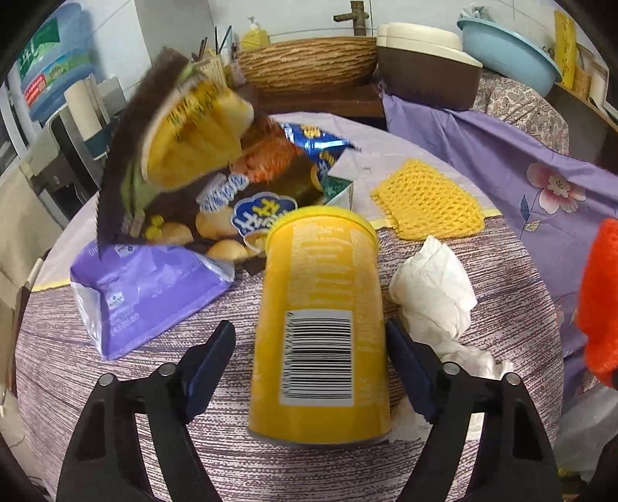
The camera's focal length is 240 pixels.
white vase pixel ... can't see any white vase
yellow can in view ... Y
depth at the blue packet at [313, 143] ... 11.2 cm
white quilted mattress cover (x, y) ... not in the image
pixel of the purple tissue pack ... [147, 294]
